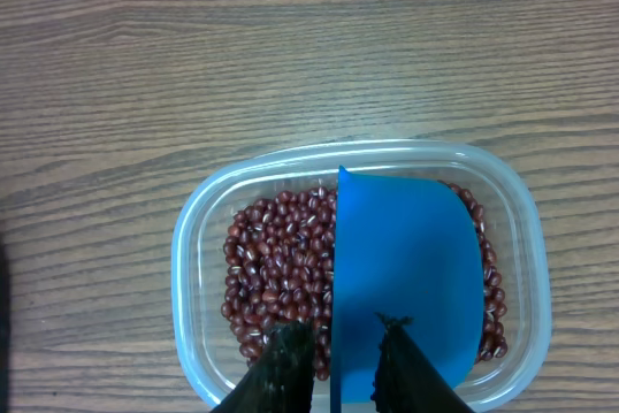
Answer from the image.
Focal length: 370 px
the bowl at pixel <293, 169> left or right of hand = Left.
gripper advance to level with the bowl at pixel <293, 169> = 8.5 cm.
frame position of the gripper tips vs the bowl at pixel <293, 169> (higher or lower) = Lower.
